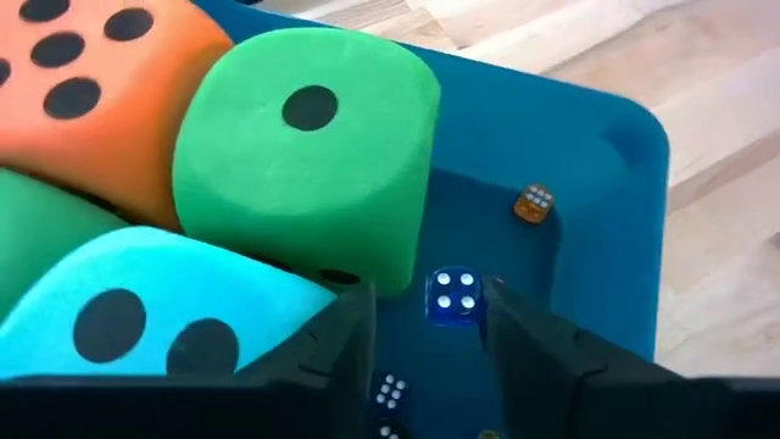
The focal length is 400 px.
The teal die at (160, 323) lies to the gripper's left.
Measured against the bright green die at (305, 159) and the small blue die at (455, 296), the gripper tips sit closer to the small blue die.
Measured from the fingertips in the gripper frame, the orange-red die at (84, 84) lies 4 in to the left, 2 in up and 1 in forward.
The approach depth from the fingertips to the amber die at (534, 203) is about 3 in.
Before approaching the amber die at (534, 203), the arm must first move 2 in to the right and 0 in up.
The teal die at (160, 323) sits 4 in from the camera.
